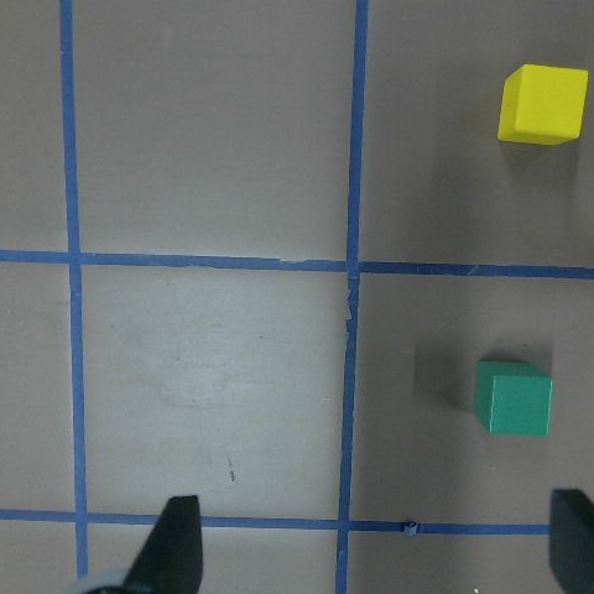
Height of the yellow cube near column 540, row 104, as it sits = 0.049 m
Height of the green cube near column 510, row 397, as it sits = 0.050 m
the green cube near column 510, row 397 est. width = 0.059 m
